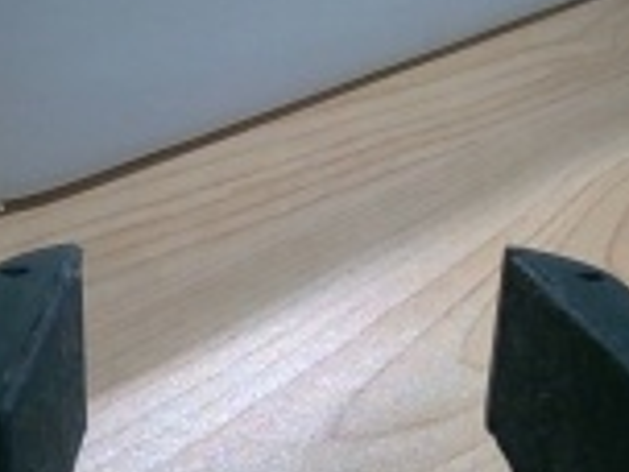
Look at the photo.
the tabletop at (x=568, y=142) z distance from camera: 221 mm.
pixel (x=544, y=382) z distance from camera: 92 mm.
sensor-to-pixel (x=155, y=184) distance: 181 mm.
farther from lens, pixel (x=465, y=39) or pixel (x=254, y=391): Pixel (x=465, y=39).
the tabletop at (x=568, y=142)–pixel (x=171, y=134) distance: 97 mm.
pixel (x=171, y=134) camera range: 180 mm.
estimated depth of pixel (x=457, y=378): 163 mm.
